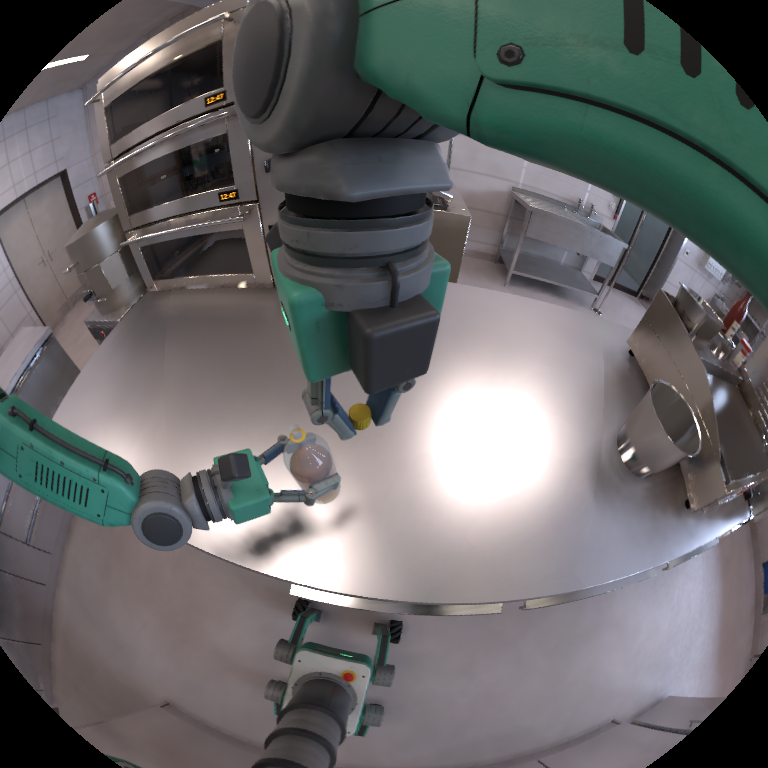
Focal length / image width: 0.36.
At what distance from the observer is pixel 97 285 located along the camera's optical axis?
63.8cm

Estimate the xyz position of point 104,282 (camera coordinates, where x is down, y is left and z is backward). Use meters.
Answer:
(-0.399, 1.098, -0.652)

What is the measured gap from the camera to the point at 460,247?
113.2cm

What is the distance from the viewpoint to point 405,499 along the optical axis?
42.4cm

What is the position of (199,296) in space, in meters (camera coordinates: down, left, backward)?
(-0.294, 0.621, -0.769)

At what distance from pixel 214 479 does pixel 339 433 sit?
0.17 metres

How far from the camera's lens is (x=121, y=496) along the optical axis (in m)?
0.17

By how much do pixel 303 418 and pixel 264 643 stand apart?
1.16m

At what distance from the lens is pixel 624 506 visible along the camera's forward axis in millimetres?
393

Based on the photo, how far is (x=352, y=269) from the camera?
3.60 inches

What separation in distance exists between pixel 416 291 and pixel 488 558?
43.0 centimetres

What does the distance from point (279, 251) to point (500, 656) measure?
1.54 meters

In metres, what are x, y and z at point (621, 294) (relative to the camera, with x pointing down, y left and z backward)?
(-1.327, -3.520, -2.947)

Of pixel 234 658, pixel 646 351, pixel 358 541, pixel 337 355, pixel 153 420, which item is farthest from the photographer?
pixel 234 658

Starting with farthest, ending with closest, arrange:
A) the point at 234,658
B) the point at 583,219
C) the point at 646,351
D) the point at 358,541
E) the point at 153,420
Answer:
the point at 583,219
the point at 234,658
the point at 646,351
the point at 153,420
the point at 358,541

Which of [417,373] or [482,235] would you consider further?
[482,235]

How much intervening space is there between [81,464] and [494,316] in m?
0.89

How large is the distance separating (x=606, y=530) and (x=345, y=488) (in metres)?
0.51

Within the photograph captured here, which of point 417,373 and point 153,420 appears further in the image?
point 153,420

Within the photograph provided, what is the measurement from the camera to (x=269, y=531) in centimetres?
37.4

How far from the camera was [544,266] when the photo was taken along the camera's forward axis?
2.58 m

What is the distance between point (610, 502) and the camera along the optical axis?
15.88 inches

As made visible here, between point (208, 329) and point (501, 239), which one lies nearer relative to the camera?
point (208, 329)
